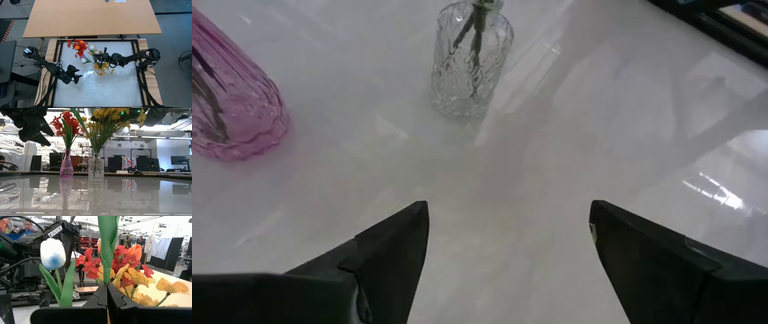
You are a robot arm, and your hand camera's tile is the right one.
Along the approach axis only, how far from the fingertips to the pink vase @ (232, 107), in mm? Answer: 104 mm or so.
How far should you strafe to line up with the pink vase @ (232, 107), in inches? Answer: Should be 7.2 in to the left.
